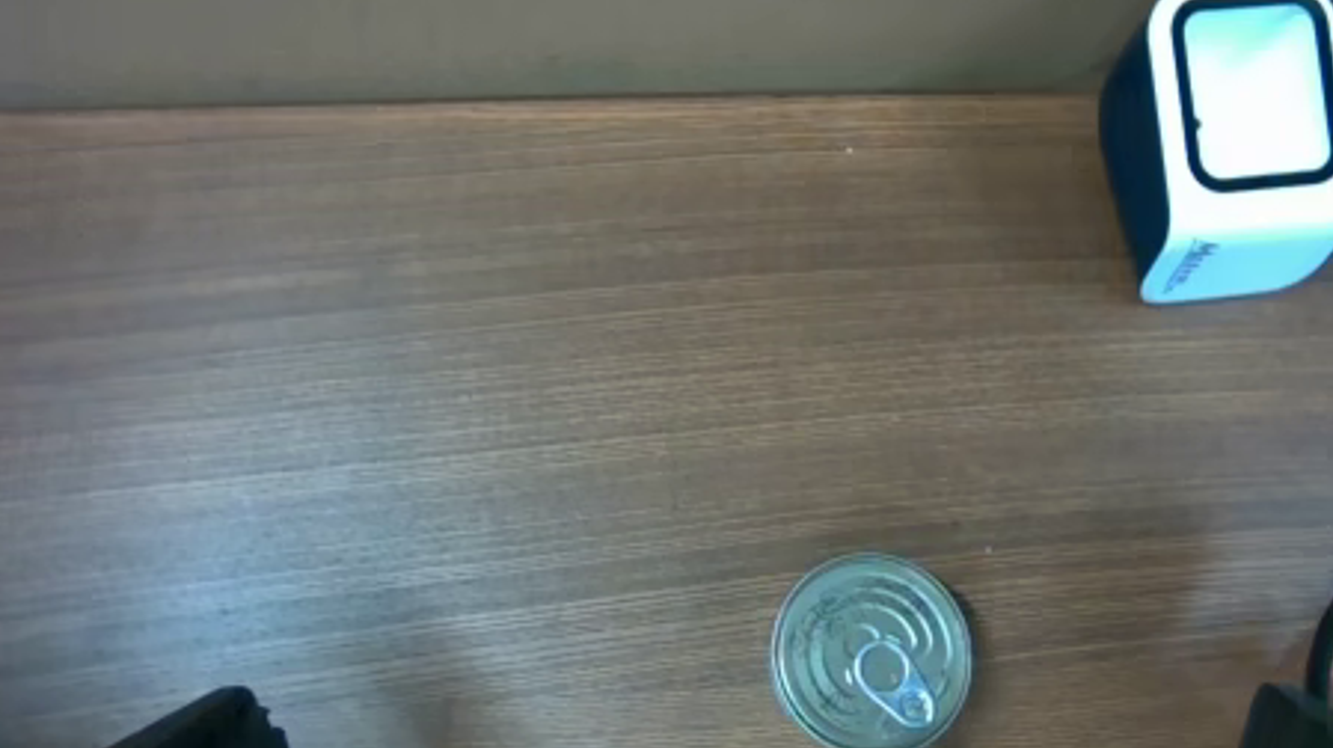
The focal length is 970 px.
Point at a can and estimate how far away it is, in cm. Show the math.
Location: (871, 660)
Edge pixels: (773, 655), (969, 655)
Size in pixels = 969 - 773 = 196 px
True size ≈ 7.4 cm
Depth = focal length * true size / size in pixels = 970 * 7.4 / 196 = 36.6 cm
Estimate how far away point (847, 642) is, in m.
0.362
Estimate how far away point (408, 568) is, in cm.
39.3
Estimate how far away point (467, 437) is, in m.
0.413
